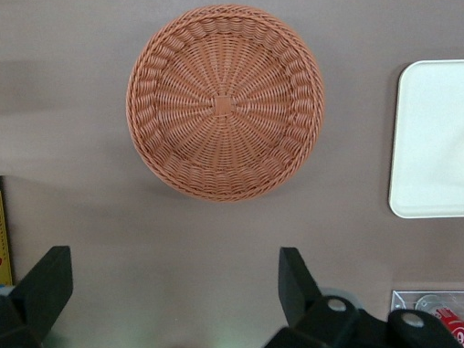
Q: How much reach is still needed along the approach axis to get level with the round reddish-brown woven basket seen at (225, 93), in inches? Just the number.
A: 16
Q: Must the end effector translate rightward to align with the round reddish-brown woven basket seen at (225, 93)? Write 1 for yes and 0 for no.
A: 1
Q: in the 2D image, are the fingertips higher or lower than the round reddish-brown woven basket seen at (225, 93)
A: lower
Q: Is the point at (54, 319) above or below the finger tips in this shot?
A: below
